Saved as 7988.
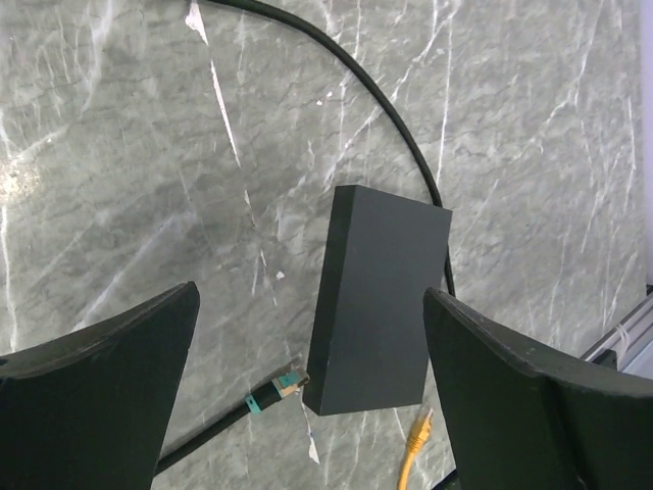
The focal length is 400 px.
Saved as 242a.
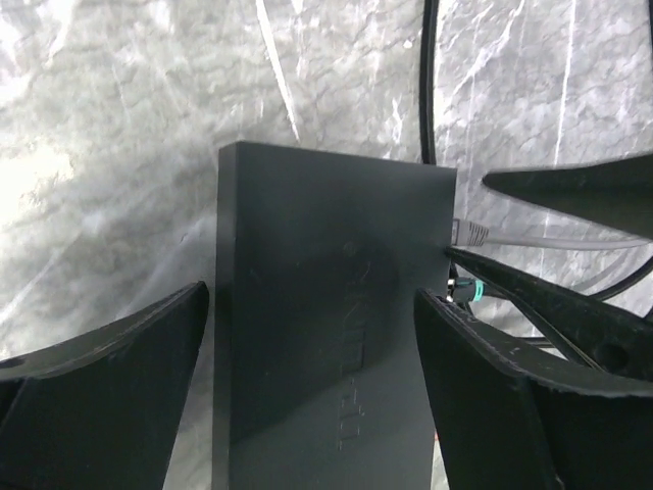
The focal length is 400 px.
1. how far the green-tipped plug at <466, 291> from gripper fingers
~9.2 cm
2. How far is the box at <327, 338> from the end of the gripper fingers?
~1.8 cm
